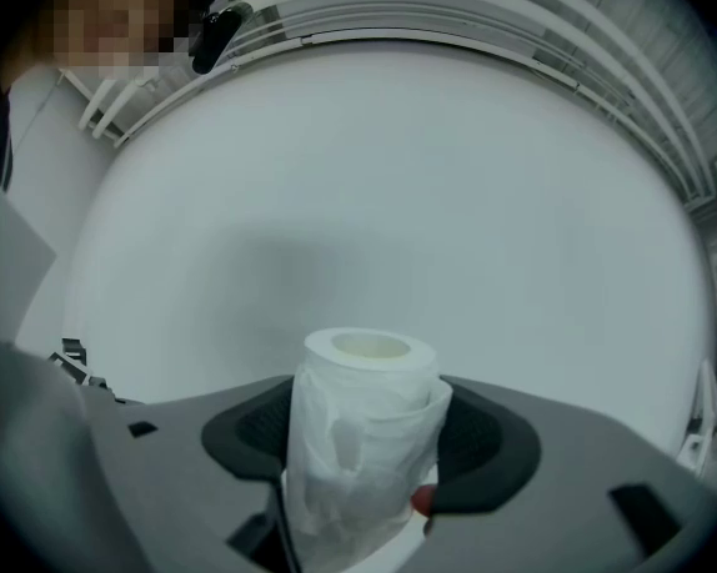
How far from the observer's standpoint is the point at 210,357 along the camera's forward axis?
275 millimetres

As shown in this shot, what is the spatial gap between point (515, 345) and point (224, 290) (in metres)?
0.494

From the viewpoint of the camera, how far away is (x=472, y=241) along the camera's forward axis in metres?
0.272

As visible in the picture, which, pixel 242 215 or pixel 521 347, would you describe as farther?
pixel 242 215

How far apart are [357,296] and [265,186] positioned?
290 millimetres

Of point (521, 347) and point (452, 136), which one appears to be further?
point (452, 136)

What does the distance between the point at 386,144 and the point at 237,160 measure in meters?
0.351

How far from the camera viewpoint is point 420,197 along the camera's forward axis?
293 millimetres

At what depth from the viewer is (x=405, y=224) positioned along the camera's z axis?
287 millimetres

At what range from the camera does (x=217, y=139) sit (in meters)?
0.400

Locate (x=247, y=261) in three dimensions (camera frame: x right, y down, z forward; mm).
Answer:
(-192, -43, 301)

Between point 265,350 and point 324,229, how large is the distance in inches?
8.40

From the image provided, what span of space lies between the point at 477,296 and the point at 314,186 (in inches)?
13.32

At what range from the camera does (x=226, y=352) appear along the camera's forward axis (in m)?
0.274

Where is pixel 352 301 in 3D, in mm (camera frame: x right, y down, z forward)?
(-8, 22, 271)

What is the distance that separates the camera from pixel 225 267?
0.304m

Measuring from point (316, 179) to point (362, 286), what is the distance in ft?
0.733

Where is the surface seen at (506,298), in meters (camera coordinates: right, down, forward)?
(0.238, 0.021, 0.255)

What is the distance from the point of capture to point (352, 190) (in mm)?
308

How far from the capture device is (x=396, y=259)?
277 millimetres
